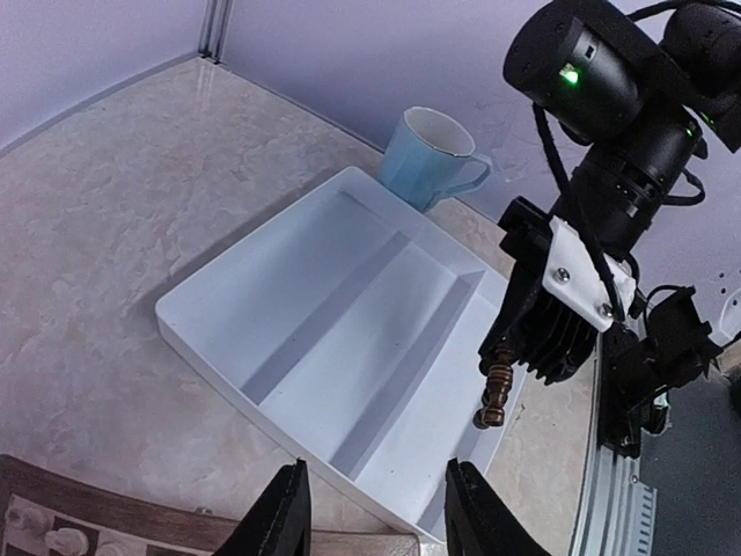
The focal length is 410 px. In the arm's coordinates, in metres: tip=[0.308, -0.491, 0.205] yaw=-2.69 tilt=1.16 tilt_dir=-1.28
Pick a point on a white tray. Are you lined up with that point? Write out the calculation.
White tray: at (347, 336)
Going straight down, the gripper lands at: (276, 525)
Error right in the image ≈ 0.048 m
Error up in the image ≈ 0.159 m
Image right, in the arm's axes = (cos(yaw), sin(yaw)) = (cos(-2.69), sin(-2.69)) = (-0.900, -0.436)
Image up, in the arm's axes = (-sin(yaw), cos(yaw)) = (0.436, -0.900)
Move = error right · image right + error up · image up = 0.048 · (-0.900, -0.436) + 0.159 · (0.436, -0.900) = (0.026, -0.164) m
Target = tip + move = (0.308, -0.491) + (0.026, -0.164) = (0.334, -0.655) m
Length of the move = √(0.026² + (-0.164)²) = 0.166 m
Lined up (within 0.02 m)? 0.166 ≥ 0.02, so no
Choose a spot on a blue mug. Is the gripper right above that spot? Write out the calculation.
Blue mug: at (431, 151)
Going straight down, the gripper lands at: (276, 525)
Error right in the image ≈ 0.093 m
Error up in the image ≈ 0.307 m
Image right, in the arm's axes = (cos(yaw), sin(yaw)) = (cos(-2.69), sin(-2.69)) = (-0.900, -0.436)
Image up, in the arm's axes = (-sin(yaw), cos(yaw)) = (0.436, -0.900)
Move = error right · image right + error up · image up = 0.093 · (-0.900, -0.436) + 0.307 · (0.436, -0.900) = (0.050, -0.317) m
Target = tip + move = (0.308, -0.491) + (0.050, -0.317) = (0.358, -0.808) m
Length of the move = √(0.050² + (-0.317)²) = 0.321 m
Lined up (within 0.02 m)? 0.321 ≥ 0.02, so no
